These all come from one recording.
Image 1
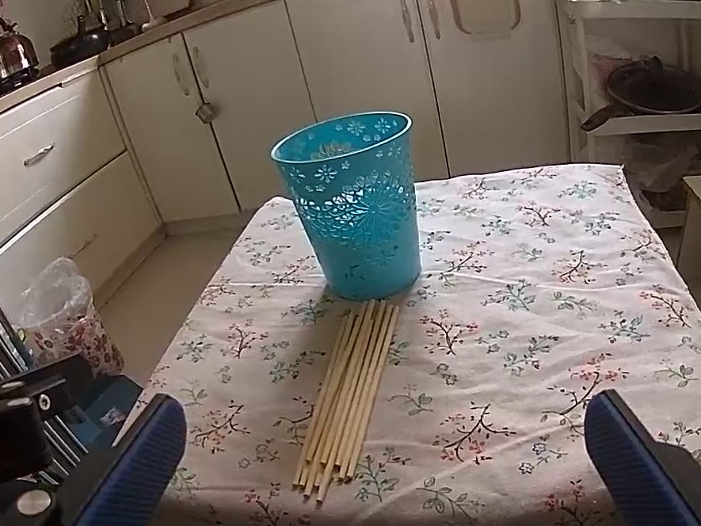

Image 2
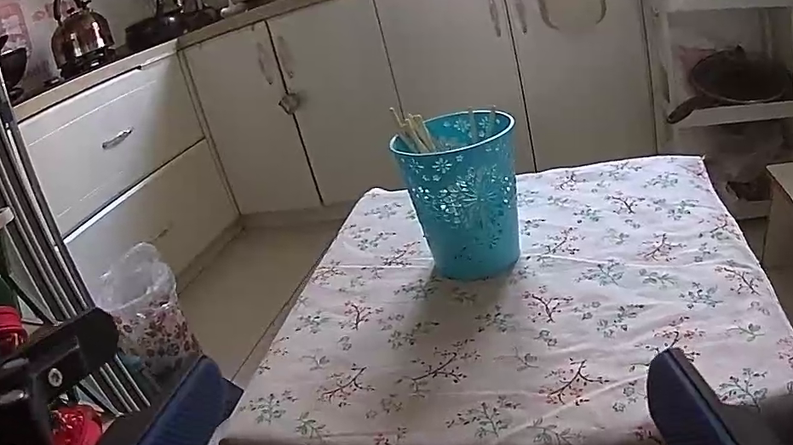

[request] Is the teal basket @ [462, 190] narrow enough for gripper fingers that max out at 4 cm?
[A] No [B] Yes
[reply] [A]
